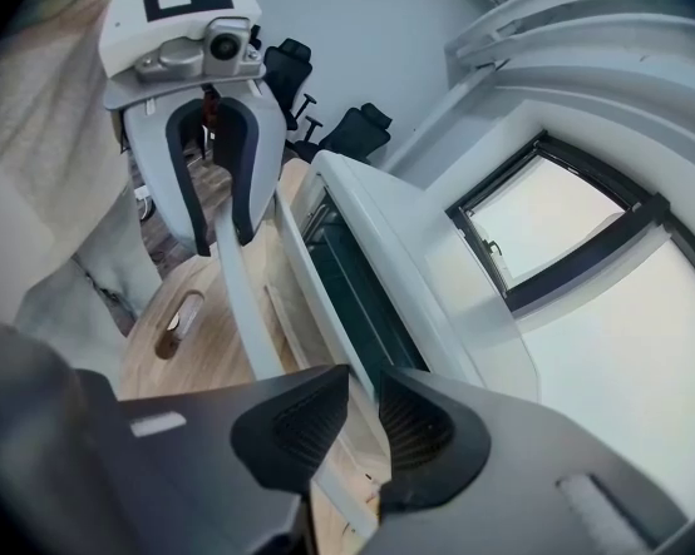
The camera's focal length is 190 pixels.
Is pixel (318, 128) less than 1000 mm out from the lens?
1. No
2. Yes

1

How far away from the viewer does pixel (395, 269) sit?
1. 79 mm
2. 127 mm

2

Looking at this photo, is pixel (255, 192) or pixel (191, 280) farther from where the picture was taken?
1. pixel (255, 192)
2. pixel (191, 280)

2

please estimate depth for pixel (469, 137)
1. 539 mm
2. 3330 mm
3. 1815 mm
4. 989 mm

4

Is pixel (518, 160) less than 2000 mm from the camera?
1. No
2. Yes

2

From this vantage point, how far off is pixel (302, 208)?
1. 208 mm
2. 300 mm
3. 145 mm
4. 100 mm

1

